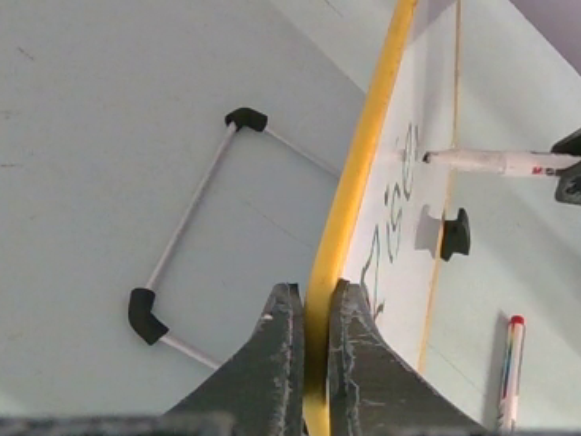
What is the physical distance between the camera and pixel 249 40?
448mm

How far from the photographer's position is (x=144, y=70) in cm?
39.1

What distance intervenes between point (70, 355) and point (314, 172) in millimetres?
187

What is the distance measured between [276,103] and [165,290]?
15.6 cm

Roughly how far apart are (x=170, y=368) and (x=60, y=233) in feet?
0.262

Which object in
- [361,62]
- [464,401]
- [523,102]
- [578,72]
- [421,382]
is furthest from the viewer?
[578,72]

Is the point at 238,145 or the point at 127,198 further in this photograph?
the point at 238,145

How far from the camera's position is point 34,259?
12.13 inches

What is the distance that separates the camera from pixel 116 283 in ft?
1.056

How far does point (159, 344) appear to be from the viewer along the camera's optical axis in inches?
12.47

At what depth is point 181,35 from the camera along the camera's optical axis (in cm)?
41.8

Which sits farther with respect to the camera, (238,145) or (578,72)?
(578,72)

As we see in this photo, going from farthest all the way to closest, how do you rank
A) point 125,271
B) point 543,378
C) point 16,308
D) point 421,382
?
point 543,378
point 125,271
point 16,308
point 421,382

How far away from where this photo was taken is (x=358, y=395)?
0.085 m

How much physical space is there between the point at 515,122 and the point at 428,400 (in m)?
0.538

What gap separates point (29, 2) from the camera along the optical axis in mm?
374

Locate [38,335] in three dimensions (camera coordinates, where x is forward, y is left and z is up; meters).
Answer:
(0.293, 0.105, -0.049)

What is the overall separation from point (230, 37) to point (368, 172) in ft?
0.990

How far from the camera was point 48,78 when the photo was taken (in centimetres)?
35.6

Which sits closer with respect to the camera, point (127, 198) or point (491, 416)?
point (127, 198)

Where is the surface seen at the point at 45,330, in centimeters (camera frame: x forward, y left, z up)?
(29.5, 10.4, -4.8)

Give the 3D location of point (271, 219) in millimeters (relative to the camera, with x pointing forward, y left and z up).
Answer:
(386, 10, -1)

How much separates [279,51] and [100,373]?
0.826 ft
